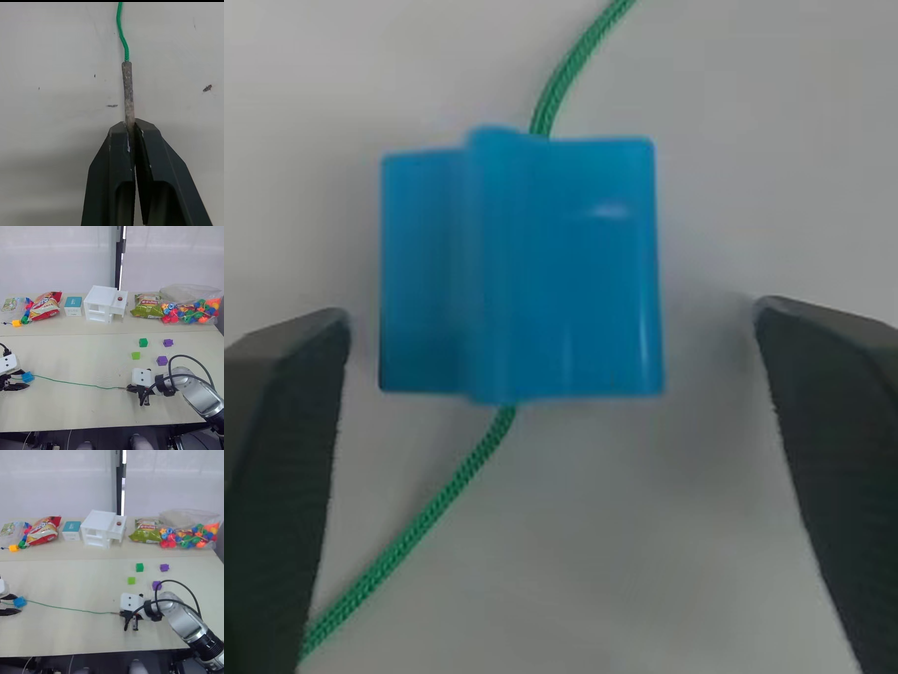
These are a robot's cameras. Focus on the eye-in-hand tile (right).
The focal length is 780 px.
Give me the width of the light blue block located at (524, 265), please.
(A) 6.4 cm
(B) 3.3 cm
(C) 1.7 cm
B
